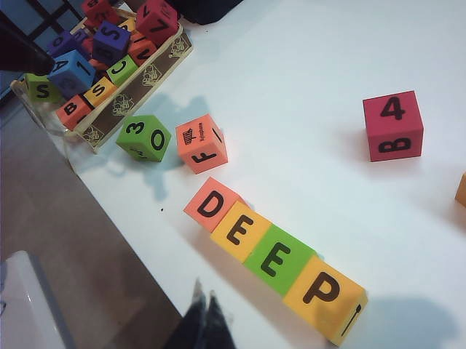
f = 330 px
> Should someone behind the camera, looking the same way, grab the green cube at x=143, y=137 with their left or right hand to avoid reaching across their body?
Left
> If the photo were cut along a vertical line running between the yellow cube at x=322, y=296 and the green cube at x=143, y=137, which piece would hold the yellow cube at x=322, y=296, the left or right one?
Right
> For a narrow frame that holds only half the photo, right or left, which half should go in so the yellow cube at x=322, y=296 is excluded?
Left
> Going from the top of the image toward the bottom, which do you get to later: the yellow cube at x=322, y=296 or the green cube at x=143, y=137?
The yellow cube
